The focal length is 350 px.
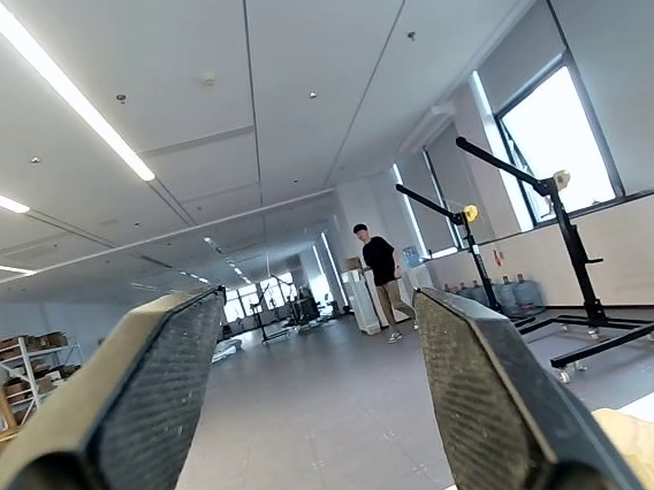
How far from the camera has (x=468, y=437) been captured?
0.066m

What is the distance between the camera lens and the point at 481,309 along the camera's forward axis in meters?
0.073

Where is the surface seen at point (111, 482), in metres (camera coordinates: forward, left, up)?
(0.050, 0.032, -0.035)

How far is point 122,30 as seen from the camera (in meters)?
1.840

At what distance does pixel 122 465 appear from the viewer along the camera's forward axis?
52 mm

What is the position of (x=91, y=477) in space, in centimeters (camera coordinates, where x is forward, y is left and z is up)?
(4.7, 3.3, -3.2)

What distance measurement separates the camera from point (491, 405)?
5.8 cm

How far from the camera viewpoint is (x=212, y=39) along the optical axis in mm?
2069

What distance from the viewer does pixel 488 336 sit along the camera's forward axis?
0.063m

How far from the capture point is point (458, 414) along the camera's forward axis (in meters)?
0.070

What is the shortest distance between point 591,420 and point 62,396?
0.258ft

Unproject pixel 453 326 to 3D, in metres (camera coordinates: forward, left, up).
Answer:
(0.073, -0.027, -0.017)

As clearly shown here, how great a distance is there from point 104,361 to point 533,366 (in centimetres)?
7.2

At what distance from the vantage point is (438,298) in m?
0.082
